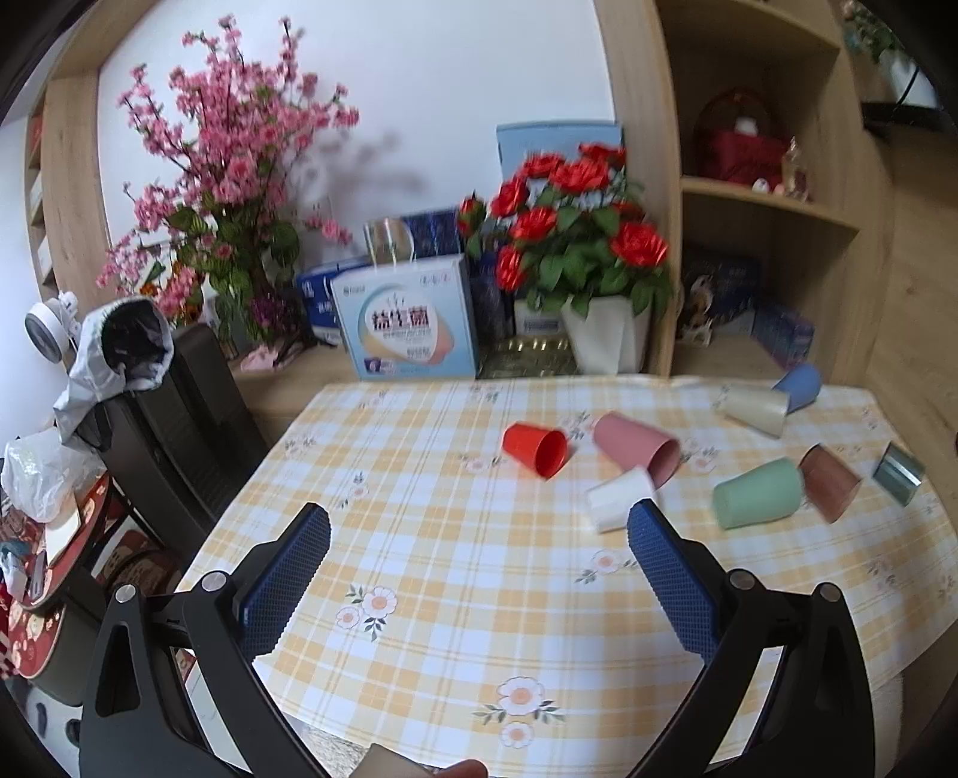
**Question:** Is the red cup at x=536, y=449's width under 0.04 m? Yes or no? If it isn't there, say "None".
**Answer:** no

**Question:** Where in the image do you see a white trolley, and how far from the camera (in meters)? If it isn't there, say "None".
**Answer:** None

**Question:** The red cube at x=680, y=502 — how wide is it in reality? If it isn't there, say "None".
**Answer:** None

